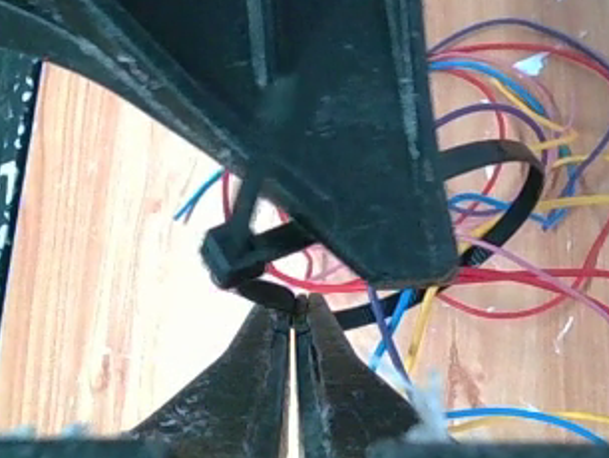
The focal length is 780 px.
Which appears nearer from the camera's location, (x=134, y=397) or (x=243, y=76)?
(x=243, y=76)

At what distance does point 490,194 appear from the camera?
27.3cm

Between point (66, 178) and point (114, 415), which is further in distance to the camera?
point (66, 178)

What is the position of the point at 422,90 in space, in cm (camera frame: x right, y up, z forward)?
(1.8, 2.1, 11.6)

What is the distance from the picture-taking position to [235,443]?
7.8 cm

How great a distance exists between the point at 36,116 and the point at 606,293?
0.860 ft

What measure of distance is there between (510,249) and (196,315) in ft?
0.41

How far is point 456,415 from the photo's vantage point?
0.26 m

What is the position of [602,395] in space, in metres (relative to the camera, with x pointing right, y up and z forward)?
(0.094, -0.052, 0.246)

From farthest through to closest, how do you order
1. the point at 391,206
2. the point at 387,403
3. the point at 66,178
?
the point at 66,178
the point at 391,206
the point at 387,403

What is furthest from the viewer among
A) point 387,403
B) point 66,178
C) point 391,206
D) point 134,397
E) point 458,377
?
point 66,178

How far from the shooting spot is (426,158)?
0.373 feet

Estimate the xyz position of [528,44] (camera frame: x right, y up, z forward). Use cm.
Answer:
(8.2, 6.7, 28.1)

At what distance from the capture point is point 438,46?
294mm

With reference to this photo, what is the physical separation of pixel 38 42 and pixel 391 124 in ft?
0.21

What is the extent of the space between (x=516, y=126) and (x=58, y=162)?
203 millimetres

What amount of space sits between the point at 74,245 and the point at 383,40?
25.0 centimetres

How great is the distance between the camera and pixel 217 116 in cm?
11.3

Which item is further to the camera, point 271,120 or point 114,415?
point 114,415

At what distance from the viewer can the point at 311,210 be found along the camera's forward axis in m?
0.11

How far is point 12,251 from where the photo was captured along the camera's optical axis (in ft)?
1.15

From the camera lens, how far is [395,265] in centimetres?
11.0

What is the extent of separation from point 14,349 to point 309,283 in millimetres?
141
